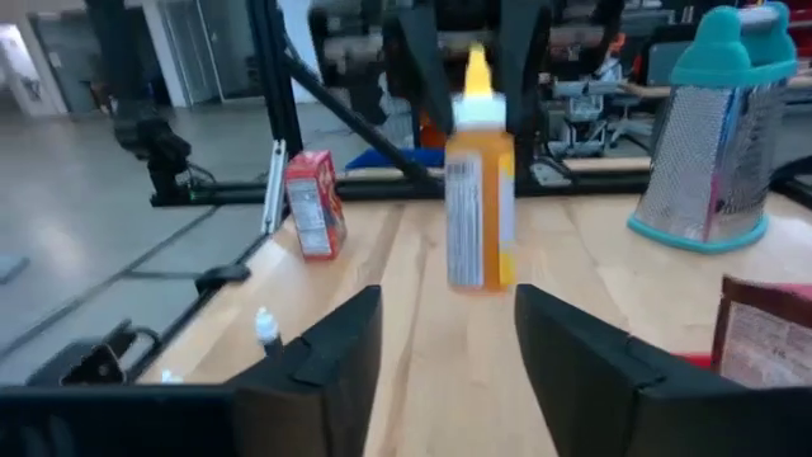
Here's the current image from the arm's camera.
(1) The yellow squeeze bottle: how wide? Round it.
Solution: 3 cm
(2) Straight-line distance, the red carton seen at (314,201) to the white cap seen at (267,325)? Round it.
Solution: 18 cm
(3) I need the length of the yellow squeeze bottle. Round it.
Solution: 12 cm
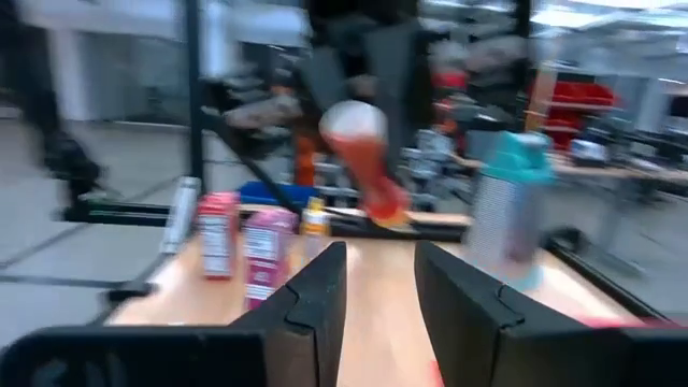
(4) The red carton seen at (218,209): how wide? Round it.
Solution: 5 cm
(5) I need the length of the red carton seen at (218,209). Round it.
Solution: 13 cm
